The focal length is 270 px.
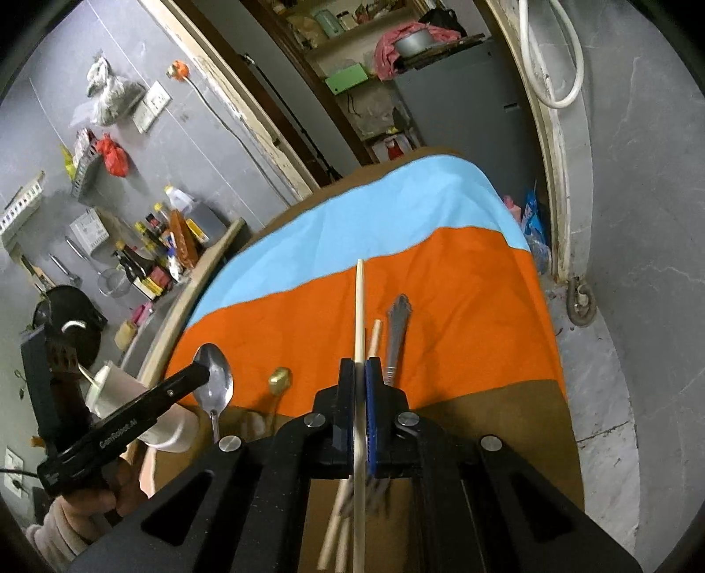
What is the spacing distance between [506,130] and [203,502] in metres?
1.18

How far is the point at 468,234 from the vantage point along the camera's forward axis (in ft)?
0.76

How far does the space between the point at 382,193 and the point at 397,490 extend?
0.32 m

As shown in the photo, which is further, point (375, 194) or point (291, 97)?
point (291, 97)

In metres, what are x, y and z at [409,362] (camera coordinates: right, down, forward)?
(0.039, 0.047, 0.187)

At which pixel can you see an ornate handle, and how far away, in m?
(397, 339), 0.203 m

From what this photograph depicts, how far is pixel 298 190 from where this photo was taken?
28.28 inches

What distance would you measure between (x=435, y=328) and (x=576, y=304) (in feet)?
3.03

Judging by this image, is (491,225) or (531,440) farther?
(491,225)

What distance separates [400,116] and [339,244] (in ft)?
4.41

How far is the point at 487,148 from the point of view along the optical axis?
33.41 inches

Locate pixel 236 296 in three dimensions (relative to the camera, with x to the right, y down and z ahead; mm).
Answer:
(-174, 0, 375)

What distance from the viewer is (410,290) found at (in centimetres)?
22.7

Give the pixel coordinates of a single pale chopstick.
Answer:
(360, 335)

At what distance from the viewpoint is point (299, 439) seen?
0.228ft

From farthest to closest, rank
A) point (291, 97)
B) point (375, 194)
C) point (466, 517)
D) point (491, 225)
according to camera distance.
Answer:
point (291, 97) → point (375, 194) → point (491, 225) → point (466, 517)

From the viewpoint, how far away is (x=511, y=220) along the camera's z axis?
0.849 ft

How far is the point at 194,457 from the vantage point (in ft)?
0.74

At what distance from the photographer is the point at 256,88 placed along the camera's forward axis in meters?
0.56
